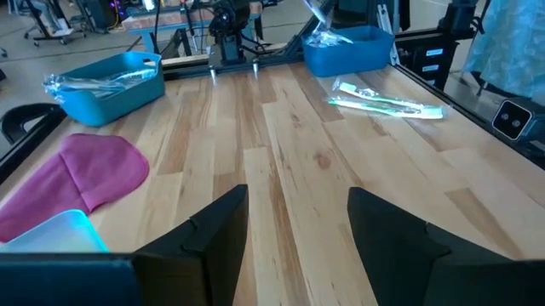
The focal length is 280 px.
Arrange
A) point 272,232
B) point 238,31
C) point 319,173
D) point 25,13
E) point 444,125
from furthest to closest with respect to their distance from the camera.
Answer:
1. point 25,13
2. point 238,31
3. point 444,125
4. point 319,173
5. point 272,232

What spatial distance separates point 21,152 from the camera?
1.512 feet

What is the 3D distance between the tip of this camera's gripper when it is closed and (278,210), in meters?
0.216

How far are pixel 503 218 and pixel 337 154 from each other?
0.644 feet

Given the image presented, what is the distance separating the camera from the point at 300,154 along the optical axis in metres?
0.402

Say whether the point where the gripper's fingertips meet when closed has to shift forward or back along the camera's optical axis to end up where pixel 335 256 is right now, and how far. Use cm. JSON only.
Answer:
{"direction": "forward", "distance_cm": 15.8}

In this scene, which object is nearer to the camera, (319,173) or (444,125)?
(319,173)

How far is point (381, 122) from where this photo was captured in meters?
0.448

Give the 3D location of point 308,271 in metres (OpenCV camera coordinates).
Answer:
(0.032, 0.109, 0.257)

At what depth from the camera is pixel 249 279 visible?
256mm

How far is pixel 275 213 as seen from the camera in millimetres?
317

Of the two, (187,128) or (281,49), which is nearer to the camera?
(187,128)

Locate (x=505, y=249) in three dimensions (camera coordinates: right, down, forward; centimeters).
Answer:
(21.7, 8.9, 25.5)

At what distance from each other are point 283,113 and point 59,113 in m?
0.465

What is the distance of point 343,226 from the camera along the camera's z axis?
0.294 m

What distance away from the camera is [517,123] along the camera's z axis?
355mm

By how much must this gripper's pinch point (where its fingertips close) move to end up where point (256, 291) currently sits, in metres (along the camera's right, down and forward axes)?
(-0.026, 0.104, 0.136)

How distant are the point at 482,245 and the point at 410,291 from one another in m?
0.261

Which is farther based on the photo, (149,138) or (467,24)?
(467,24)

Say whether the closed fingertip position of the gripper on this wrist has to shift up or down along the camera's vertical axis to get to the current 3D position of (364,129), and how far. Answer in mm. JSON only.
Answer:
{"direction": "up", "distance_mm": 60}

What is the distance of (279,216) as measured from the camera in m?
0.314

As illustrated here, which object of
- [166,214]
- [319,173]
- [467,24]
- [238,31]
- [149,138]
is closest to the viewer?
[166,214]

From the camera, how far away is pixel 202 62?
73.7 centimetres

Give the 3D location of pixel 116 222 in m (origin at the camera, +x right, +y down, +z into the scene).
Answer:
(-0.190, 0.081, 0.328)

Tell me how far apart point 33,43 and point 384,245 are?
7.082 m

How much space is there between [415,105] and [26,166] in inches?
25.62

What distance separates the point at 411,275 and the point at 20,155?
603 mm
